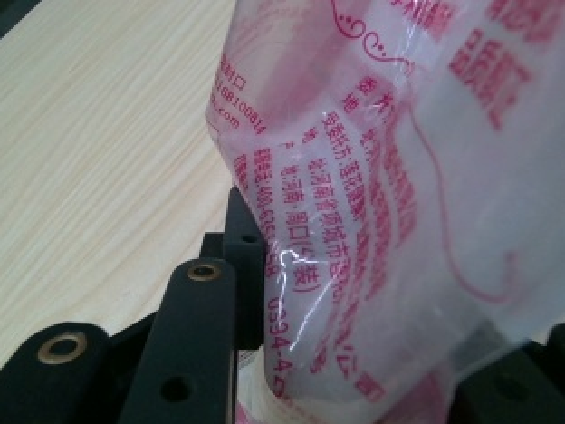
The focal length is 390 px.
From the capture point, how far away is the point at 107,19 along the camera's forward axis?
1.002ft

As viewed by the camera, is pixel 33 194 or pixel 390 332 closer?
pixel 390 332

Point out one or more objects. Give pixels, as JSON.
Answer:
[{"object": "thin plastic bag", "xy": [424, 178]}]

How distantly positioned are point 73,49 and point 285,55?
27.7 centimetres

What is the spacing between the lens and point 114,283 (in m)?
0.171

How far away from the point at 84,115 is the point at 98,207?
85mm

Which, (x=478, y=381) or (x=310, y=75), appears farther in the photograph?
(x=310, y=75)

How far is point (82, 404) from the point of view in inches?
1.98

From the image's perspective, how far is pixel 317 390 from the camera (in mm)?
68

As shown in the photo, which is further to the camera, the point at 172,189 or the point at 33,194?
the point at 33,194

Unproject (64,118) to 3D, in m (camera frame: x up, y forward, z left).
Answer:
(0.062, 0.255, 0.146)

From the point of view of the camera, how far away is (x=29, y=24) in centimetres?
36.5

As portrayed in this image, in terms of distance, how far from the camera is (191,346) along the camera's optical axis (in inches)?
2.25

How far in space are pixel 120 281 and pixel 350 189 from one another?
12.4cm

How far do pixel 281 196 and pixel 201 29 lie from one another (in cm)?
19.5

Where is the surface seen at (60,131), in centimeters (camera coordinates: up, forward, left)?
(5.3, 24.9, 14.5)

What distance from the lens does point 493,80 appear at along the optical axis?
5.5cm

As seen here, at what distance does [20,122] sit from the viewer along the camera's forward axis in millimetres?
276
